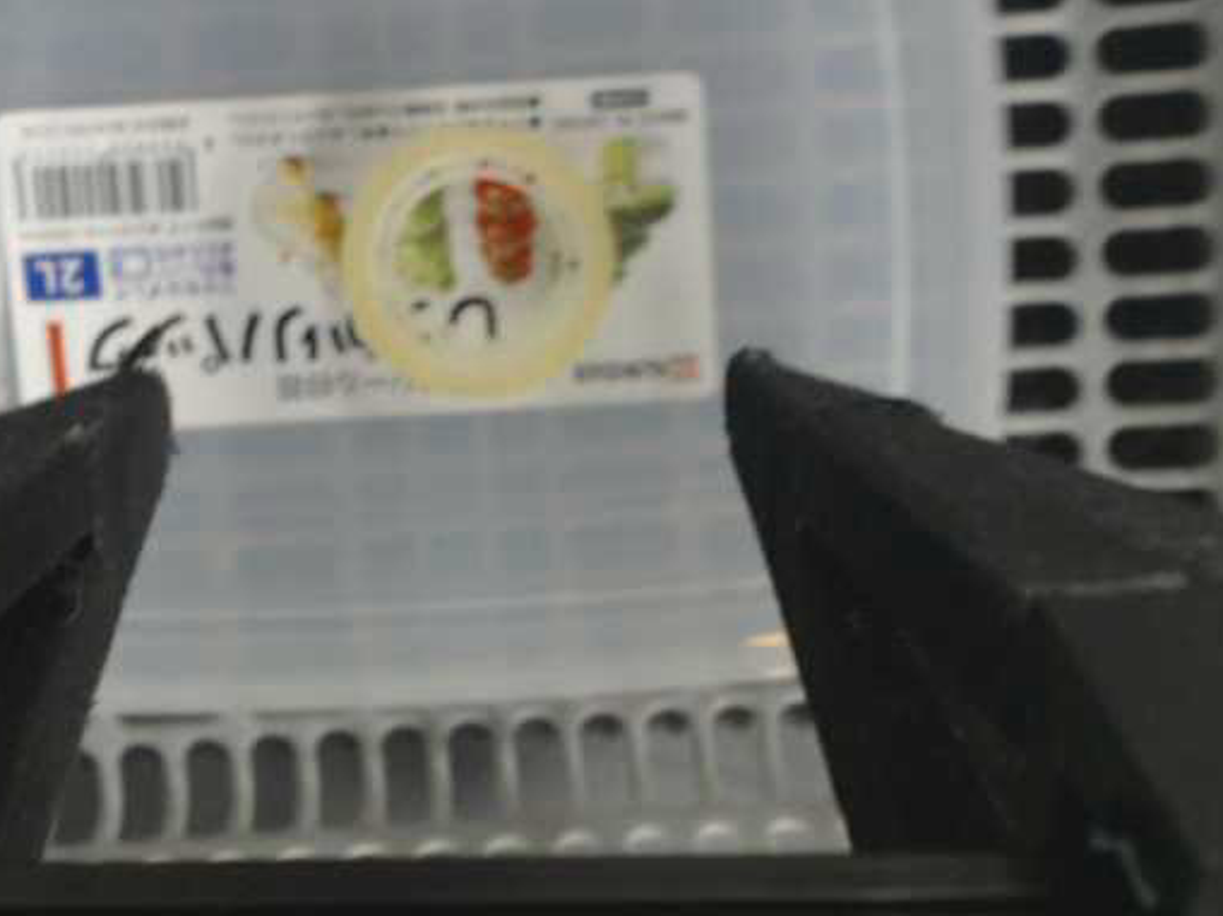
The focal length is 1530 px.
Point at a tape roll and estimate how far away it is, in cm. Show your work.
Location: (558, 260)
Opposite edges: (342, 262), (613, 262)
Size in the image = 613 - 342 = 271 px
Physical size ≈ 4.4 cm
Distance from the camera = focal length · physical size / size in the image = 1530 · 4.4 / 271 = 24.8 cm
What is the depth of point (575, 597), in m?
0.257
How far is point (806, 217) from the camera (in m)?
0.248
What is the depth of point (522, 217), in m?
0.248
